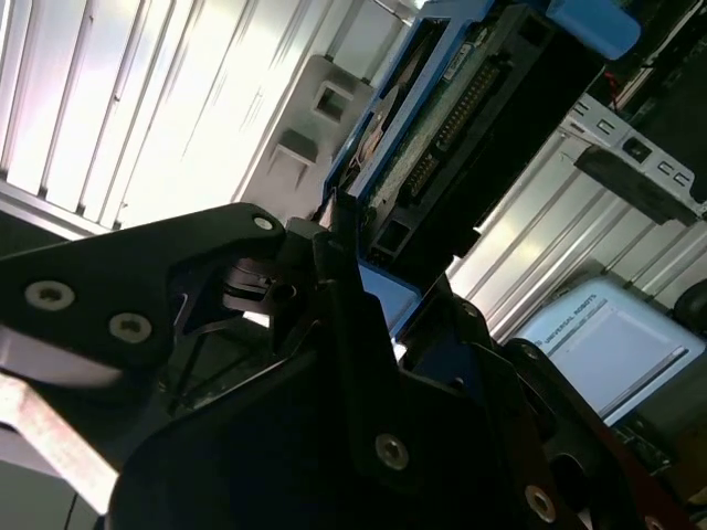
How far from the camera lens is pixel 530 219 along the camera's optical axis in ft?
1.594

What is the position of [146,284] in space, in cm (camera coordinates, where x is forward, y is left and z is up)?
(7.8, 3.7, -0.4)

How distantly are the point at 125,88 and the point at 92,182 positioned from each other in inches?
4.37

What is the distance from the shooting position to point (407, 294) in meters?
0.130

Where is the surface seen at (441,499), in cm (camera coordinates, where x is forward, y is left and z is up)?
(7.0, -1.4, -3.8)

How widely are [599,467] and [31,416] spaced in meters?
0.110

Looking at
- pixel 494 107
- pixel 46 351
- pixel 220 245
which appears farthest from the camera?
pixel 494 107

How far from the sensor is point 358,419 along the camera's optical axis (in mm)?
69

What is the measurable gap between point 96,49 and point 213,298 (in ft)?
1.333

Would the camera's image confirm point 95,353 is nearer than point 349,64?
Yes

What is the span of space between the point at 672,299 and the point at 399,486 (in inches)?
24.60

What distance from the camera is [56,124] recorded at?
429 millimetres

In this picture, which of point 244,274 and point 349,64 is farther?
point 349,64

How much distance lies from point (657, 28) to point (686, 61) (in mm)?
56

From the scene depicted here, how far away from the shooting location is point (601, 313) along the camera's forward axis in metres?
0.509

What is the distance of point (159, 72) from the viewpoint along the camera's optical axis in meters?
0.405

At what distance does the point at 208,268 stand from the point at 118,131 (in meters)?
0.416

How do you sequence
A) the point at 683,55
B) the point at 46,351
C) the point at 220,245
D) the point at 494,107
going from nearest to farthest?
1. the point at 46,351
2. the point at 220,245
3. the point at 494,107
4. the point at 683,55

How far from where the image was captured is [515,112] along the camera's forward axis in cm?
11.6

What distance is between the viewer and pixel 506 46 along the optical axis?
4.36 inches

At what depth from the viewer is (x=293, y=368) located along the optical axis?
0.081m

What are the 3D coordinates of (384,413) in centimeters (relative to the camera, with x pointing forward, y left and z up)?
(7.3, -0.5, -2.5)

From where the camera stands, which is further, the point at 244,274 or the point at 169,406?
the point at 244,274
